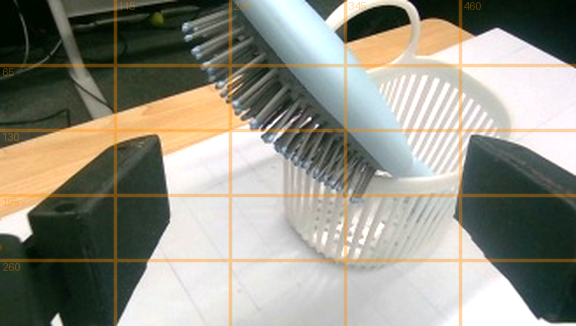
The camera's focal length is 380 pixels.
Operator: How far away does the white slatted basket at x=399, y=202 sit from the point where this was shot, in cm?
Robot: About 19.1 cm from the camera.
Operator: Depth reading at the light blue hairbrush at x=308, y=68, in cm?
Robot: Close to 11.2 cm.
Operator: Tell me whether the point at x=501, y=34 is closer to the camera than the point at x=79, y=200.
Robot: nope
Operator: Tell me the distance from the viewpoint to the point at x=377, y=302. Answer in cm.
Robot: I'd estimate 23.4 cm.
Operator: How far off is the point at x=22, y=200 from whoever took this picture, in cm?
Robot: Estimated at 29.0 cm.
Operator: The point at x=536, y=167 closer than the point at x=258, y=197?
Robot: yep
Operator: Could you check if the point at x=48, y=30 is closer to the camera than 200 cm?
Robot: yep
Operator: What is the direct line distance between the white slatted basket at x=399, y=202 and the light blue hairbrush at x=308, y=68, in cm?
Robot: It's about 10.5 cm.
